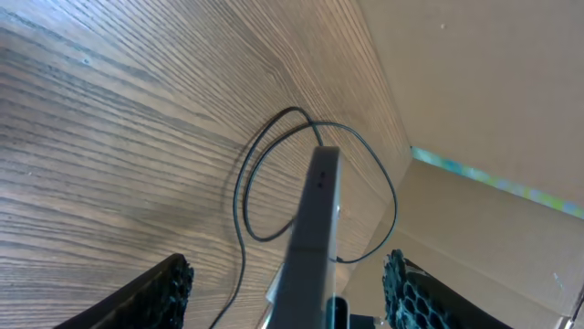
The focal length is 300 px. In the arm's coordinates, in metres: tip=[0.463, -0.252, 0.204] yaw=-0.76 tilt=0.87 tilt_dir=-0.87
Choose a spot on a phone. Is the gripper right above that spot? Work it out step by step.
Phone: pixel (314, 228)
Where the gripper would land: (72, 112)
Offset right in the image ≈ -0.012 m, ignoring height (the point only appears right of the landing spot because of the viewpoint)
Offset up in the image ≈ 0.037 m, ignoring height (the point only appears below the landing spot because of the viewpoint)
Image right, in the arm's axes = (cos(yaw), sin(yaw)) = (cos(-0.76), sin(-0.76)) = (0.725, -0.689)
Image up, in the arm's axes = (-sin(yaw), cos(yaw)) = (0.689, 0.725)
Move = offset right × image right + offset up × image up = -0.012 × (0.725, -0.689) + 0.037 × (0.689, 0.725) = (0.017, 0.035) m
Target = tip + move = (0.463, -0.252) + (0.017, 0.035) = (0.480, -0.217) m
Distance to move = √(0.017² + 0.035²) = 0.039 m
Lined up (within 0.02 m)? 0.039 ≥ 0.02, so no
